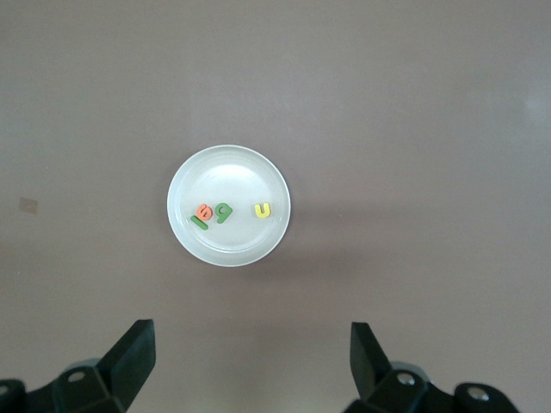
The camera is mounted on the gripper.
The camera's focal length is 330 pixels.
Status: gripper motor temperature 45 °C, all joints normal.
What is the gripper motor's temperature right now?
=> 45 °C
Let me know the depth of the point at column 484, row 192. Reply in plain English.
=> The point at column 484, row 192 is at a depth of 55.0 cm.
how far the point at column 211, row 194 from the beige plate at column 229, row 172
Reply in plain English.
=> The Euclidean distance from the point at column 211, row 194 to the beige plate at column 229, row 172 measures 4.8 cm.
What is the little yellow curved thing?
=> A letter U
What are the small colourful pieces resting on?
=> A white plate
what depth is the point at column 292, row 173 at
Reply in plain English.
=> Looking through the camera, the point at column 292, row 173 is about 54.8 cm away.
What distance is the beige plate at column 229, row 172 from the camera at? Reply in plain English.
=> From the lens, the beige plate at column 229, row 172 is about 54.4 cm away.
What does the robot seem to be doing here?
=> It seems to be picking up or placing small colourful letters on a plate.
